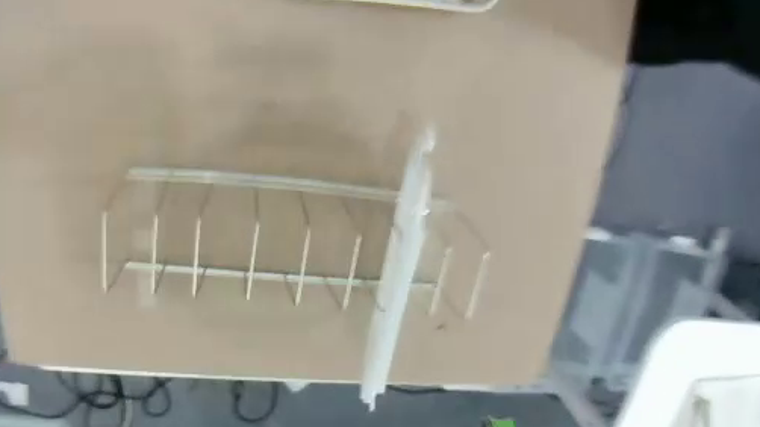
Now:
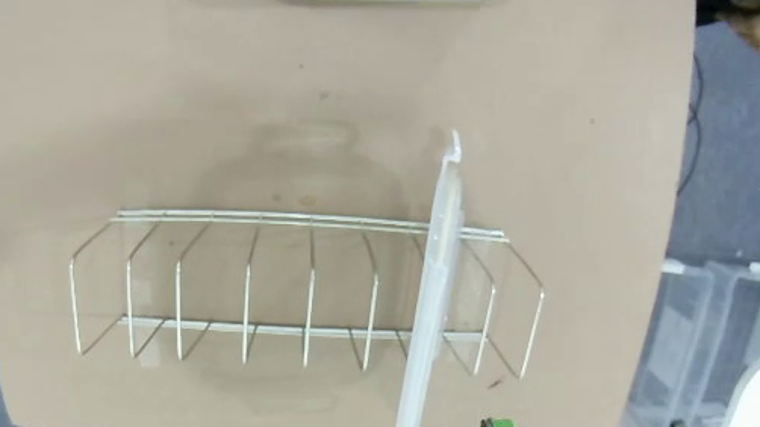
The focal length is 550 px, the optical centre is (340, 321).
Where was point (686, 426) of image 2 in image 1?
[607, 383]
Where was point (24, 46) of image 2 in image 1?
[50, 17]
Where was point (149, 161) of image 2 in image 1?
[162, 127]
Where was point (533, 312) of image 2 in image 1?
[477, 268]
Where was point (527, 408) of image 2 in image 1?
[469, 347]
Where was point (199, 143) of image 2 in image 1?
[208, 114]
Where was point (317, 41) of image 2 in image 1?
[315, 35]
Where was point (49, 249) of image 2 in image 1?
[63, 200]
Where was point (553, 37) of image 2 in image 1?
[510, 44]
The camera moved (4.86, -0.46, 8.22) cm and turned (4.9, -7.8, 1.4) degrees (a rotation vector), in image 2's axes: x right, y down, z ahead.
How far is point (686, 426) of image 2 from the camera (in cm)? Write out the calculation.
In image 1: (607, 383)
Lens distortion: too large to triangulate
Depth by eye ≈ 157.3 cm
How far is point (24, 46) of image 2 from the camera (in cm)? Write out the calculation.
In image 1: (50, 17)
Lens distortion: too large to triangulate
Depth by eye ≈ 34.7 cm
